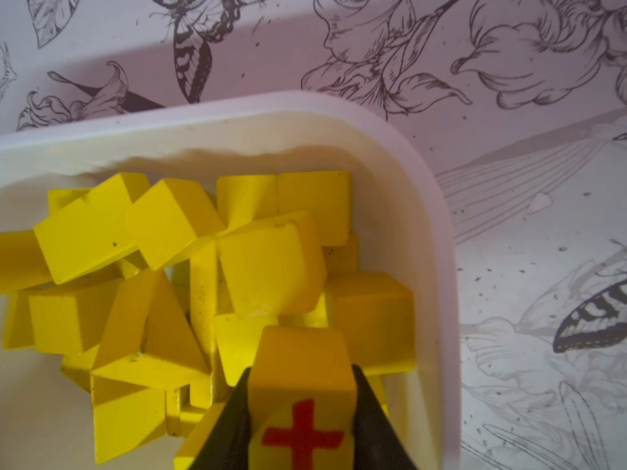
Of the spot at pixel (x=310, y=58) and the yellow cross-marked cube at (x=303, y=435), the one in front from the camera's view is the yellow cross-marked cube at (x=303, y=435).
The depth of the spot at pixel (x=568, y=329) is 5.4 inches.
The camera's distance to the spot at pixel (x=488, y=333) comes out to 5.7 inches.
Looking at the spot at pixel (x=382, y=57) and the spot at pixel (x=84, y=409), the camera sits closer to the spot at pixel (x=382, y=57).
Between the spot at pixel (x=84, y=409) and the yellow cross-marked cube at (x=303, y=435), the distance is 6.9 inches.
